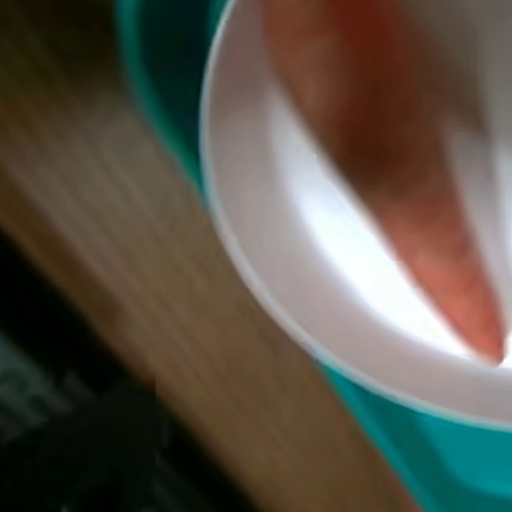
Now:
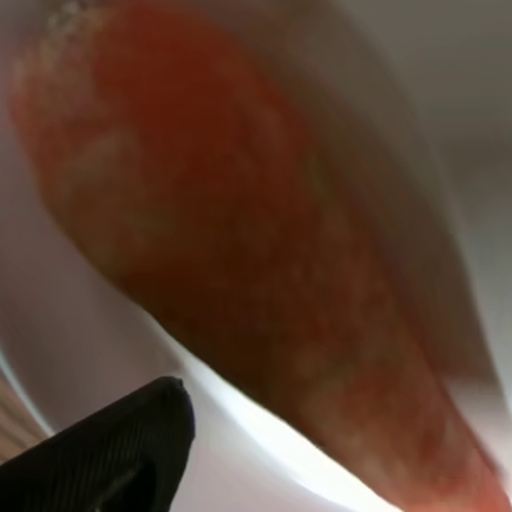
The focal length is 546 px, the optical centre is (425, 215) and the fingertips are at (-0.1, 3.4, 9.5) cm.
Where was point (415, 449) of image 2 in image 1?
[450, 254]
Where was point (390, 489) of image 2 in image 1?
[431, 282]
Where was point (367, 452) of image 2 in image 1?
[421, 249]
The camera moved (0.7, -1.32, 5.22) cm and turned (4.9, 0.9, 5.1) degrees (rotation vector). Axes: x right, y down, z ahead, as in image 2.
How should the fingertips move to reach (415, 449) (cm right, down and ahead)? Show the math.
In image 1: (450, 254)
Lens distortion: small
With the camera's turn undone = (450, 254) rotated by (-4.9, -0.9, -5.1) degrees = (447, 299)
Shift in y = 299 - 449 = -150 px
Pixels from centre = 299 - 215 = 84 px
Depth = (focal length * move down - pixels from centre * move ahead) / shift = (546 * (-1.32) - 84 * 5.22) / (-150) = (-720.72 - 438.48) / (-150) = -1159.2 / (-150) = 7.7 cm
Right of the camera = (x - centre x) * depth / focal length = (415 - 425) * 7.7 / 546 = -0.1 cm
Down from the camera = (y - centre y) * depth / focal length = (449 - 215) * 7.7 / 546 = 3.3 cm
From the fingertips = (right, down, depth) - fingertips = (-0.1, 3.3, 7.7) - (-0.1, 3.4, 9.5) = (0.0, -0.1, -1.8) cm
If I closed now, would that point be between the fingertips? yes
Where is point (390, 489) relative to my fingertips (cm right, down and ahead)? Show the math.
In image 1: (431, 282)
Lens distortion: small
With the camera's turn undone = (431, 282) rotated by (-4.9, -0.9, -5.1) degrees = (431, 330)
Shift in y = 330 - 489 = -159 px
Pixels from centre = 330 - 215 = 115 px
Depth = (focal length * move down - pixels from centre * move ahead) / shift = (546 * (-1.32) - 115 * 5.22) / (-159) = (-720.72 - 600.3) / (-159) = -1321.02 / (-159) = 8.3 cm
Right of the camera = (x - centre x) * depth / focal length = (390 - 425) * 8.3 / 546 = -0.5 cm
Down from the camera = (y - centre y) * depth / focal length = (489 - 215) * 8.3 / 546 = 4.2 cm
From the fingertips = (right, down, depth) - fingertips = (-0.5, 4.2, 8.3) - (-0.1, 3.4, 9.5) = (-0.4, 0.8, -1.2) cm
If I closed now, would that point be between the fingertips? yes
